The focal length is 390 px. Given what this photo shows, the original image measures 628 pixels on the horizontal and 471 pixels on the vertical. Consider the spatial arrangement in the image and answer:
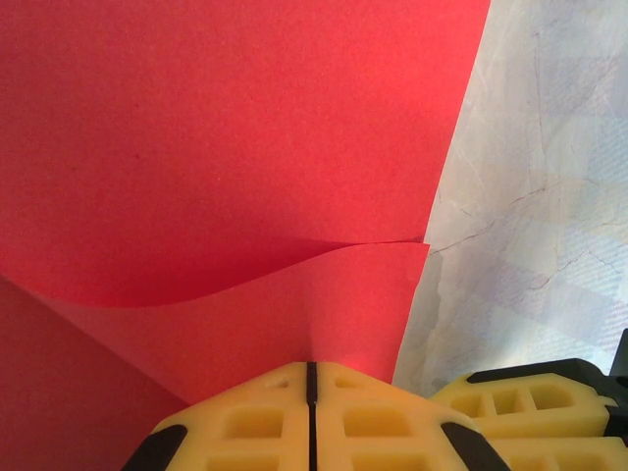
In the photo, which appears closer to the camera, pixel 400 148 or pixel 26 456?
pixel 26 456

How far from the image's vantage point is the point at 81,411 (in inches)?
2.50

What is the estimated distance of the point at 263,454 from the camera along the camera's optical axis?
0.186 ft

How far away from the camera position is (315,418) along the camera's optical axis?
0.211 feet

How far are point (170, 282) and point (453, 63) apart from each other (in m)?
0.084

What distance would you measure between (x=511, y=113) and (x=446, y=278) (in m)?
0.055

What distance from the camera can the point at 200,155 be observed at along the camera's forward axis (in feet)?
0.208

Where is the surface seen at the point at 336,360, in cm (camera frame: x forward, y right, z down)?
(10.0, 0.7, 3.2)

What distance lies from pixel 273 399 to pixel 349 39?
0.070 meters

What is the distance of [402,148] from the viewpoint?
9.2 cm

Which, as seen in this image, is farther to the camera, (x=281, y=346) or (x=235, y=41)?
(x=281, y=346)

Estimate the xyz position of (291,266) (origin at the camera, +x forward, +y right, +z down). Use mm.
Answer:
(82, -3, 6)

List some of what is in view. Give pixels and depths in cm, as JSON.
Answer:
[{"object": "paper", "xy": [227, 129], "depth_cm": 6.5}]

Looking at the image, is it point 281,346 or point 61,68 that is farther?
point 281,346

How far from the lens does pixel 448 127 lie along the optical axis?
101 mm

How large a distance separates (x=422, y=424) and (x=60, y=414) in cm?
5.9

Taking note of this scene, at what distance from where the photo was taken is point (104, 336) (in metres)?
0.062

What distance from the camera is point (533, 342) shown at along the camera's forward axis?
0.191 metres
